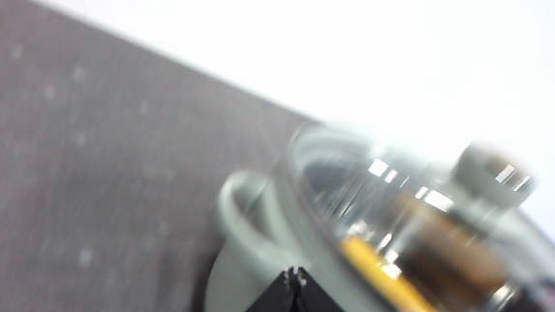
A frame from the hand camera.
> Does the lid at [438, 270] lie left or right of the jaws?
right
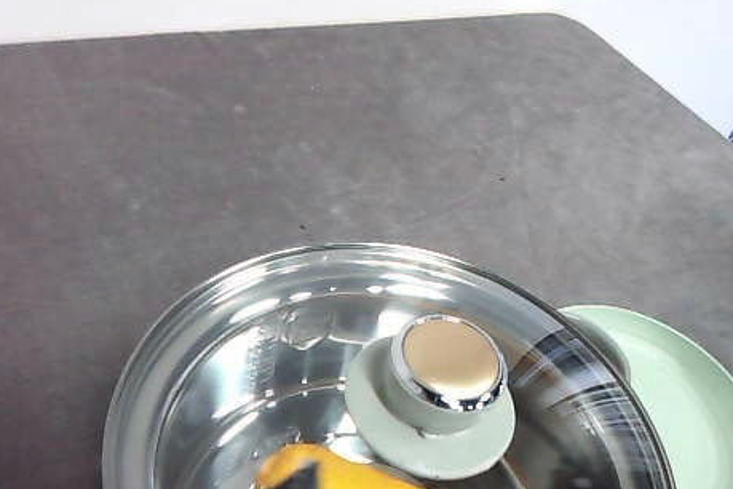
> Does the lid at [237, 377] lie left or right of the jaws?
left
